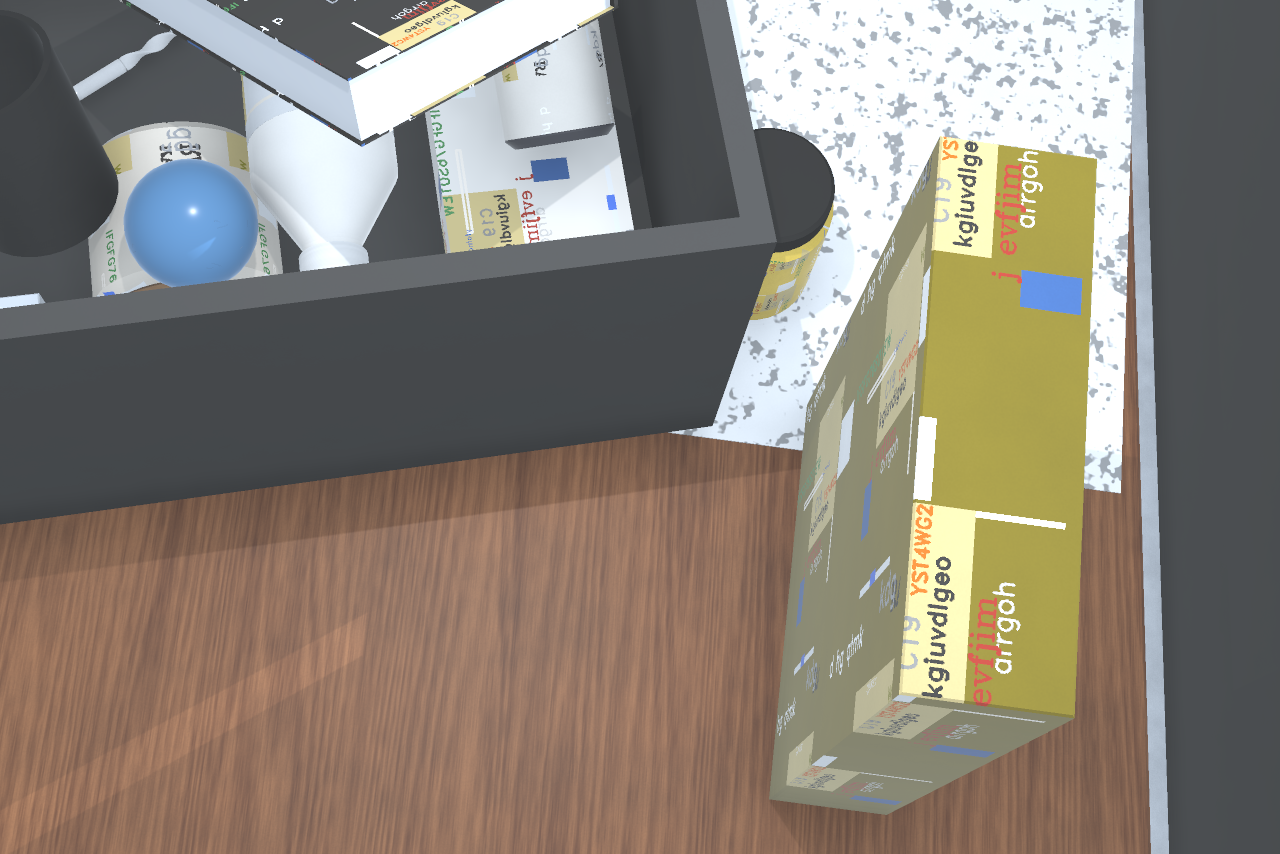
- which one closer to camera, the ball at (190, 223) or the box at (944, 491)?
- Pretty sure it's the box.
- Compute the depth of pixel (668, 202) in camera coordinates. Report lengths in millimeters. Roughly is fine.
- Close to 830 mm.
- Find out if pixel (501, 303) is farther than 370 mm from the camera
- Yep
